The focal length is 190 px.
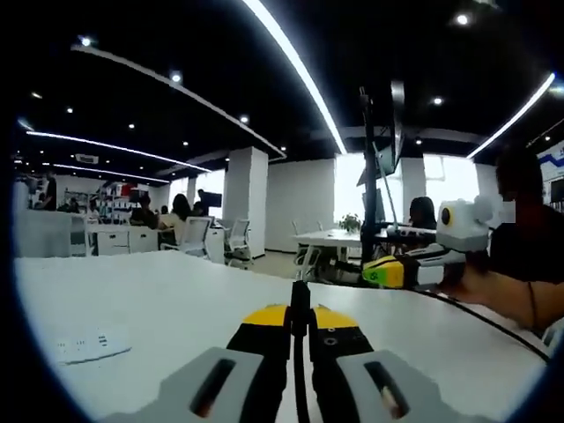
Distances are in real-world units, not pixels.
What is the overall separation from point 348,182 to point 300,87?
2.093 metres

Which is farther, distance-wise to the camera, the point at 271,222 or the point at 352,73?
the point at 271,222

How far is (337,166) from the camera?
12.388 feet

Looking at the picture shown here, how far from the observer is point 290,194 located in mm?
4086

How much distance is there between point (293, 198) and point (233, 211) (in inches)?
51.78

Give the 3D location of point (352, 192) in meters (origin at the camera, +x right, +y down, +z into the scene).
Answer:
(1.139, -0.480, 3.615)

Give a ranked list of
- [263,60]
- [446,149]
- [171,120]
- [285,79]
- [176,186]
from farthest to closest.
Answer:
1. [176,186]
2. [446,149]
3. [171,120]
4. [285,79]
5. [263,60]

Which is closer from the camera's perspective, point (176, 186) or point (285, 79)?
point (285, 79)

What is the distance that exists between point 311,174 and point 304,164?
0.310 metres

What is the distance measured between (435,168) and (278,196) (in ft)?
11.974

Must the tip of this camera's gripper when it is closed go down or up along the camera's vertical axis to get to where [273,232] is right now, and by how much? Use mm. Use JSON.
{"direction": "down", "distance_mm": 304}

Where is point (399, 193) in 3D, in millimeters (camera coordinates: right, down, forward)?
(2128, -473, 3399)

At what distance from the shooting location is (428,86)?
166.7cm

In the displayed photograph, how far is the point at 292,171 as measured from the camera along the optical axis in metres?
4.119

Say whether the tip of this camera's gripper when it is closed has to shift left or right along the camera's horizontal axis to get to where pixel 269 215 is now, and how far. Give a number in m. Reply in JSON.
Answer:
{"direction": "left", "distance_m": 0.620}

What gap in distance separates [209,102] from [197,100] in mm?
217

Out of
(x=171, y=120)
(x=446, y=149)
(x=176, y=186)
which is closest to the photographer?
(x=171, y=120)

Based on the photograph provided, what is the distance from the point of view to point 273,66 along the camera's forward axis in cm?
188.7

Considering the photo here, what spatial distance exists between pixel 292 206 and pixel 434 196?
3.147m

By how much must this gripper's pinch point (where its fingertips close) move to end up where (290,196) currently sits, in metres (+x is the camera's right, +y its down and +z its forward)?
(-0.132, -0.497, 3.958)

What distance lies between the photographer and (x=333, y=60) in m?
1.697

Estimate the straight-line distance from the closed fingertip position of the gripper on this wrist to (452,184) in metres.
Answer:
4.463

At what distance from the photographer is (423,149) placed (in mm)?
3114

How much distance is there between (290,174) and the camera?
412.8 centimetres

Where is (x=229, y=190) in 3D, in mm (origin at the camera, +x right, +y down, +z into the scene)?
(-1355, -517, 3571)

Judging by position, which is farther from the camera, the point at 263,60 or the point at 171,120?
the point at 171,120

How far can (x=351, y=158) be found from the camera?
372.1cm
